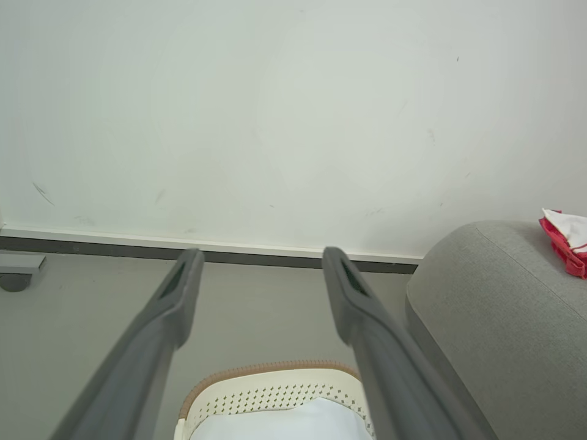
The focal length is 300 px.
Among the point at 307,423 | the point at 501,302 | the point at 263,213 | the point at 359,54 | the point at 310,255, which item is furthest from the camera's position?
the point at 310,255

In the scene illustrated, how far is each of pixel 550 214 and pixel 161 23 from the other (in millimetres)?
790

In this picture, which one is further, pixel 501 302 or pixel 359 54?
pixel 359 54

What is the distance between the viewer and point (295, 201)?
2.605 ft

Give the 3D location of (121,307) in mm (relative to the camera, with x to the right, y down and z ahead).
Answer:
(-389, 198, 626)

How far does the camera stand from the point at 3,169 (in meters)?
0.578

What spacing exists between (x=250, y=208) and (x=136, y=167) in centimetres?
29.2

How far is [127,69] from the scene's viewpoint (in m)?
0.551

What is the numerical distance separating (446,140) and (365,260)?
39.2 centimetres

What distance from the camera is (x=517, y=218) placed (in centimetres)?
99.5

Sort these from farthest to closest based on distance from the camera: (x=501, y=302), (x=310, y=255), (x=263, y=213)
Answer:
(x=310, y=255) → (x=263, y=213) → (x=501, y=302)

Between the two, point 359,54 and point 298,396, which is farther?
point 359,54

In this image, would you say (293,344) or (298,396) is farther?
(293,344)

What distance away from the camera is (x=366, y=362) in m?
0.072

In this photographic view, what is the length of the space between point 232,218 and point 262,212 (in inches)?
3.11

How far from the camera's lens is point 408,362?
6.6 centimetres

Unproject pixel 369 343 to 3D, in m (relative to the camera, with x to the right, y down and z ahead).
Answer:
(0.018, 0.030, 0.073)

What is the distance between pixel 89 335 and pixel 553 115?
1222 millimetres

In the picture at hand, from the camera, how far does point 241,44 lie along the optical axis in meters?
0.581

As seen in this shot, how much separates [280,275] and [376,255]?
0.310 metres

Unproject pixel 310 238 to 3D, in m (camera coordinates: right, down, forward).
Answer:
(0.049, 0.052, 0.871)

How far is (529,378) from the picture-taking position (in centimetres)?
46.5

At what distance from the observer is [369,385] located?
2.78 inches
